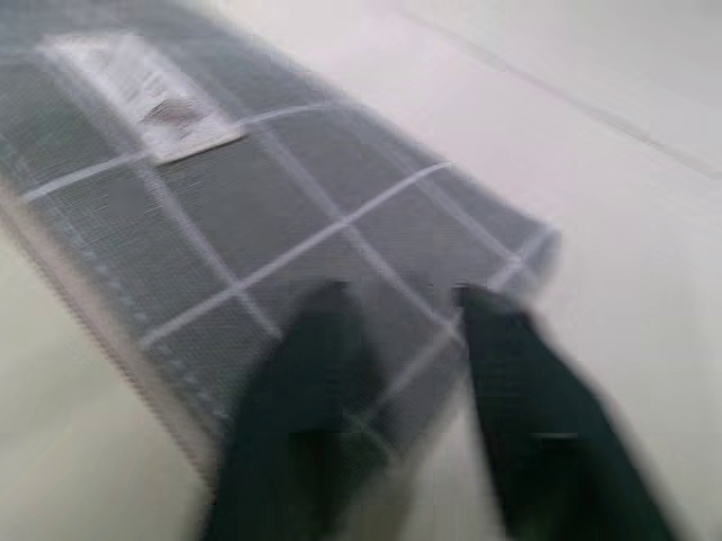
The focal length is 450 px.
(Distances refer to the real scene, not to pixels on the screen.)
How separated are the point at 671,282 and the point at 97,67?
21.1cm

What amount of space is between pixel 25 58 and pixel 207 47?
5.7cm

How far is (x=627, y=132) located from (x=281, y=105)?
203 millimetres

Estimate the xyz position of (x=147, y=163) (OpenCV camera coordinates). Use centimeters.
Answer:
(-5.5, -2.8, 11.6)

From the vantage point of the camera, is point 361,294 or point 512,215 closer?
point 361,294

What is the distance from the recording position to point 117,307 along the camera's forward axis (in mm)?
93

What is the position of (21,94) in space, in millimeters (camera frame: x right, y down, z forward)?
(-94, -50, 124)

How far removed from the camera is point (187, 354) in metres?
0.089

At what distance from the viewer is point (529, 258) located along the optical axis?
13.8 centimetres

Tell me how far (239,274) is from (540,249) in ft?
0.323

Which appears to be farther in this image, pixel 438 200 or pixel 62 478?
pixel 438 200

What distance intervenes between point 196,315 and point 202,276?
0.033ft

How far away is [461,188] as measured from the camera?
0.495 feet

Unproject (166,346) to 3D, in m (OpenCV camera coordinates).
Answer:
(-0.038, 0.015, 0.089)

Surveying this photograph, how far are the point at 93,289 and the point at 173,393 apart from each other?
0.101ft

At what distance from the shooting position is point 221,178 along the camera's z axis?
0.120 m

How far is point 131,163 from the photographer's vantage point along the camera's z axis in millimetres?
115

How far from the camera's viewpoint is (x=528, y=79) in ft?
0.879

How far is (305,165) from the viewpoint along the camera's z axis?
0.437 ft

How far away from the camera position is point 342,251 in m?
0.116
